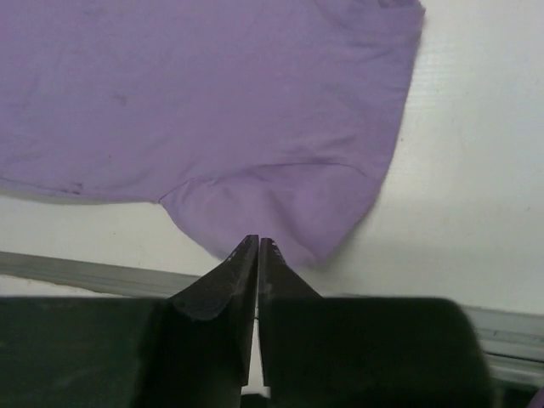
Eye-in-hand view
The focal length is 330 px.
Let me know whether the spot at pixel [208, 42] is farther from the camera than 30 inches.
no
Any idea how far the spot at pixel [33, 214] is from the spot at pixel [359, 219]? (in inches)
The vector from the spot at pixel [33, 214] to the spot at pixel [359, 219] has a length of 15.5 inches.
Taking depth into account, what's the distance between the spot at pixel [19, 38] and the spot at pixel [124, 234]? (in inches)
The estimated distance from the spot at pixel [124, 234] to the spot at pixel [19, 38] is 11.0 inches.
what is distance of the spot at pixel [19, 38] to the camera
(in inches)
From the viewpoint of this photo, the spot at pixel [19, 38] is 15.9 inches away.
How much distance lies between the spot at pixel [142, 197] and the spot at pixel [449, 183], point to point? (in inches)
The vector from the spot at pixel [142, 197] to the spot at pixel [449, 183] has a length of 11.8 inches.
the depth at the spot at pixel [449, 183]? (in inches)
In this image, the depth of the spot at pixel [449, 183] is roughly 10.5 inches.
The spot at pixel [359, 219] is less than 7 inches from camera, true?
no
